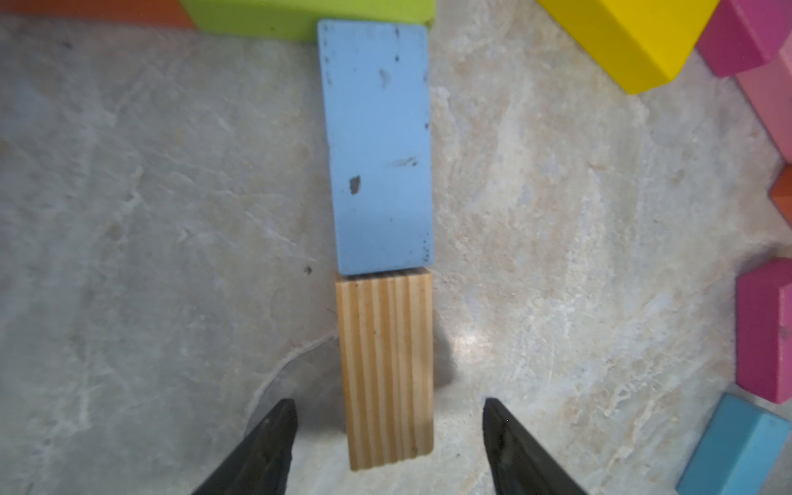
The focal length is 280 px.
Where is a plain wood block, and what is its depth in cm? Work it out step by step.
Pixel: (386, 368)
Endpoints: (383, 274), (397, 461)
Span in pixels = √((397 − 383)² + (461 − 274)²) = 188 px
Real span ≈ 6.0 cm
Depth = focal length × real span / span in pixels = 280 × 6.0 / 188 = 8.9 cm
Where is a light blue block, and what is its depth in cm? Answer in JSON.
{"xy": [380, 145], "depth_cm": 7.3}
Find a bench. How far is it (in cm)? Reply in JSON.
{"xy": [129, 214], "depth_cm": 7.6}
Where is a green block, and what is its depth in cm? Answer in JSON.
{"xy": [308, 17], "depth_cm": 6.7}
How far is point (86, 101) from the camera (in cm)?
7.0
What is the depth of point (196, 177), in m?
0.078
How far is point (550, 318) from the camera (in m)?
0.112
